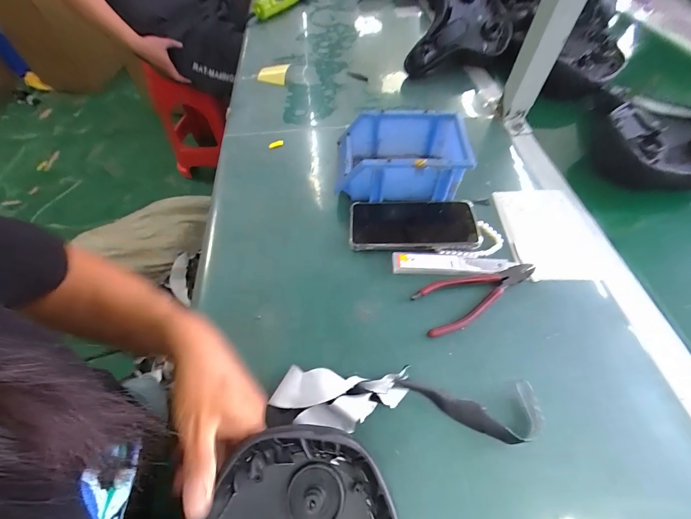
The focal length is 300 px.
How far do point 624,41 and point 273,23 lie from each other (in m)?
1.75

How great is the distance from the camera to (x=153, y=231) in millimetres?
885

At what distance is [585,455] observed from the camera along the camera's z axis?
0.896 ft

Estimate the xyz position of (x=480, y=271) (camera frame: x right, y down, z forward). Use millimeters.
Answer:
(166, 15, 371)

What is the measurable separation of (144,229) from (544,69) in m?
1.01

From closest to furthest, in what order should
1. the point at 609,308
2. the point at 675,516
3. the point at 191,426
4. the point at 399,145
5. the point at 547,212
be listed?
the point at 191,426 < the point at 675,516 < the point at 609,308 < the point at 547,212 < the point at 399,145

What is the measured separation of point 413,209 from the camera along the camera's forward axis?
1.412ft

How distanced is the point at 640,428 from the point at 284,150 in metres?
0.57

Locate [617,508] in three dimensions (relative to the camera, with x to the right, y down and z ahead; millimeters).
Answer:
(228, 209, 253)

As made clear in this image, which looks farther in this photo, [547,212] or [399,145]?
[399,145]

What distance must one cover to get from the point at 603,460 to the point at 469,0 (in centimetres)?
85.2

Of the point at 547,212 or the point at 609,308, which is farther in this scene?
the point at 547,212

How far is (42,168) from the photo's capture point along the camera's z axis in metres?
1.84

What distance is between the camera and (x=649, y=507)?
254 millimetres

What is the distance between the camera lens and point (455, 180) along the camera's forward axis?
400 millimetres

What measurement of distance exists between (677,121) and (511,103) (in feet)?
0.84

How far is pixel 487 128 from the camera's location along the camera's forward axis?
0.58 m

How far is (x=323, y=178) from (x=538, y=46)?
0.38m

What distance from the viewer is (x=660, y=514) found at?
251 mm

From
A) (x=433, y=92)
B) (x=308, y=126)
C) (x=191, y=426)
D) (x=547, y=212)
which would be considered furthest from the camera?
(x=433, y=92)

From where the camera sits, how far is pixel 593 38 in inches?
26.91

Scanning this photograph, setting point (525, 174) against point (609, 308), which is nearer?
point (609, 308)

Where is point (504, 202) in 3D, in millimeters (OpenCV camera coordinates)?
(234, -83, 445)
